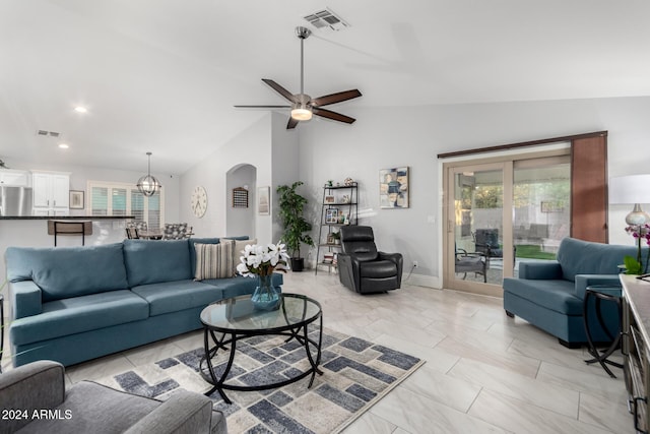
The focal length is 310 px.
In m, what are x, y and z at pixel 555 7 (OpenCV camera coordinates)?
(1.78, -1.62, 2.43)

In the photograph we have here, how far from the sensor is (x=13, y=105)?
525 centimetres

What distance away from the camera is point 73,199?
7984mm

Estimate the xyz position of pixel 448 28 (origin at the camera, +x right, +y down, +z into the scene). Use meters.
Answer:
(1.15, -1.75, 2.93)

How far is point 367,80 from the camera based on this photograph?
14.7 feet

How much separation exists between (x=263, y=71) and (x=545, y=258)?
477 centimetres

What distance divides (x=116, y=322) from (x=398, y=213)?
4.36 m

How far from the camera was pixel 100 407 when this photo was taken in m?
1.15

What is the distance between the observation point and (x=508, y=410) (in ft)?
6.37

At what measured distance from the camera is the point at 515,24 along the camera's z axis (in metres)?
2.71

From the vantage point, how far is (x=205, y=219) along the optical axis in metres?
8.62

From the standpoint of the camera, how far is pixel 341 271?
5078mm

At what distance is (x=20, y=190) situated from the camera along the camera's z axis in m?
7.06

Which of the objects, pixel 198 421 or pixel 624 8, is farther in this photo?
pixel 624 8

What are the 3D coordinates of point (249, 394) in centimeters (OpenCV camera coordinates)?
(-50, 118, 208)

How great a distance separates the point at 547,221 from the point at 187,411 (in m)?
4.75

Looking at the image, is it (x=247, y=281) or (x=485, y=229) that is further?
(x=485, y=229)

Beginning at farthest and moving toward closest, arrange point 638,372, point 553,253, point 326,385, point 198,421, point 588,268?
1. point 553,253
2. point 588,268
3. point 326,385
4. point 638,372
5. point 198,421

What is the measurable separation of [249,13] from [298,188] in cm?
412

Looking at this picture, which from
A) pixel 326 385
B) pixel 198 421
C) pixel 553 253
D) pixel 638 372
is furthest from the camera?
pixel 553 253

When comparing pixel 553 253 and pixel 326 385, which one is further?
pixel 553 253

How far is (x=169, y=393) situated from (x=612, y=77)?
16.1ft

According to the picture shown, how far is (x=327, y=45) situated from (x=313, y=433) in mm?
3688
